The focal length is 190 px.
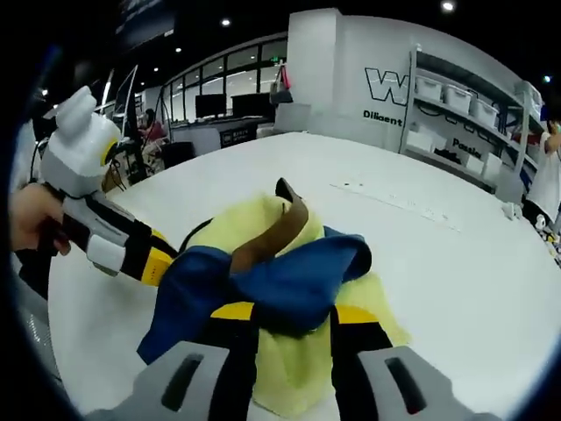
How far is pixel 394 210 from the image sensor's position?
0.293 metres

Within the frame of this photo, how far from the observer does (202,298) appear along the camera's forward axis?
0.105 meters

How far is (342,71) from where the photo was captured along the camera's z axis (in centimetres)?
185.1

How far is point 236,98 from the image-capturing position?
3.017 m

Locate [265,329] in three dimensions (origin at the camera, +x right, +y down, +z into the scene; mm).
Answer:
(-19, 78, 114)

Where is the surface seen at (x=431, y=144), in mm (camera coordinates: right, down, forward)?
(1469, -794, 1404)

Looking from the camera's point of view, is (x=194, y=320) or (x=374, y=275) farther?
(x=374, y=275)

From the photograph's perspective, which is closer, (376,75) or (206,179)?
(206,179)

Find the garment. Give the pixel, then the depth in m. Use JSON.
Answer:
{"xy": [288, 288], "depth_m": 0.115}

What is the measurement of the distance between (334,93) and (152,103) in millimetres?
5894

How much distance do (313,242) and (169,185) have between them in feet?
1.244

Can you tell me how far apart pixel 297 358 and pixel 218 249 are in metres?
0.094

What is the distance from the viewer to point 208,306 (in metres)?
0.105

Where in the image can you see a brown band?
(268, 236)

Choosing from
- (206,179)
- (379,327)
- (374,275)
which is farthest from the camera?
(206,179)

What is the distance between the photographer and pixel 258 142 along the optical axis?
27.78 inches

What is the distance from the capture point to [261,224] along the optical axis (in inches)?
6.21

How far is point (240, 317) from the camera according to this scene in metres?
0.084

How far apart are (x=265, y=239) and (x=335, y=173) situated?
1.113 ft
